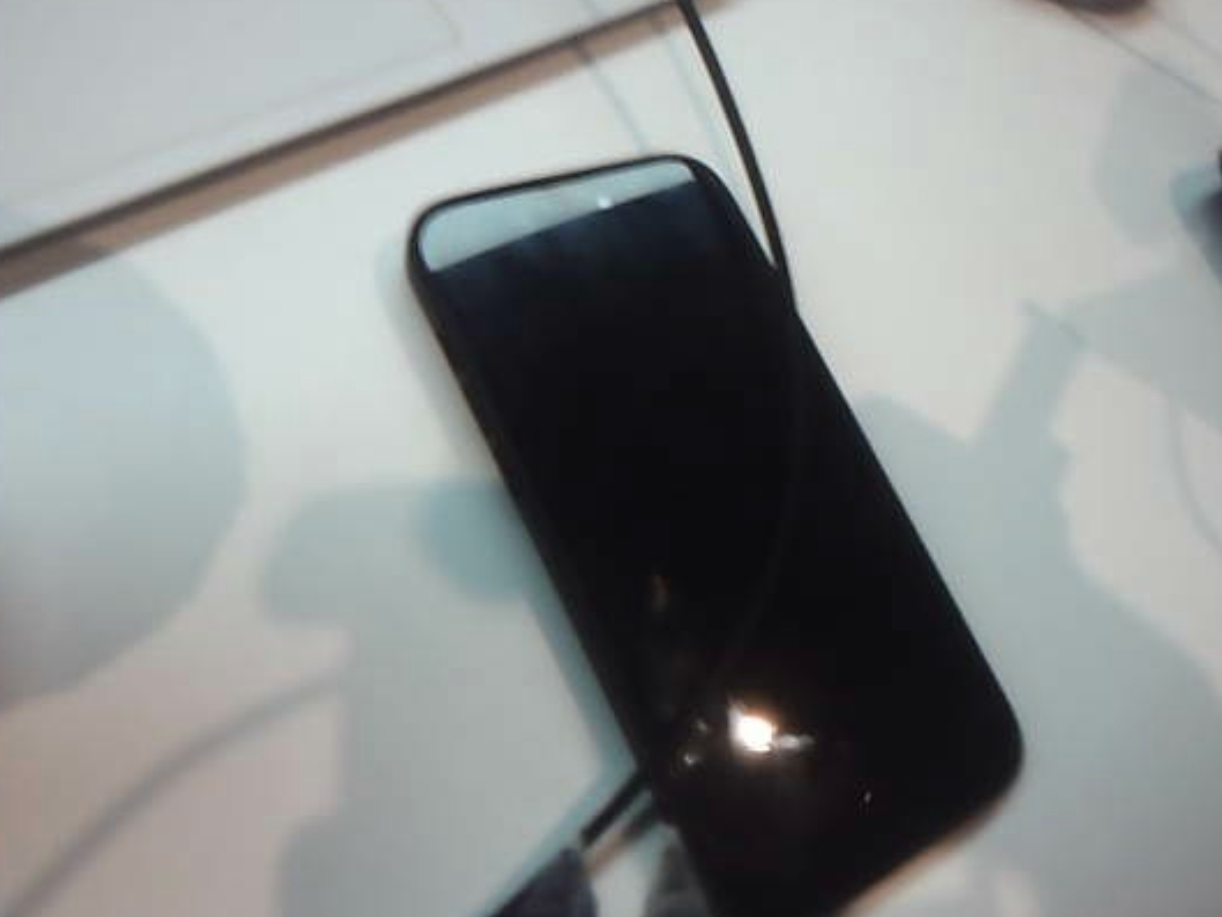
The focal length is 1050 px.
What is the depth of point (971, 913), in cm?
22.0
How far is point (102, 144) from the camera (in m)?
0.207
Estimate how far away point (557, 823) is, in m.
0.196
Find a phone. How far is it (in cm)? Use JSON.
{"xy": [811, 707], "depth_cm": 21.5}
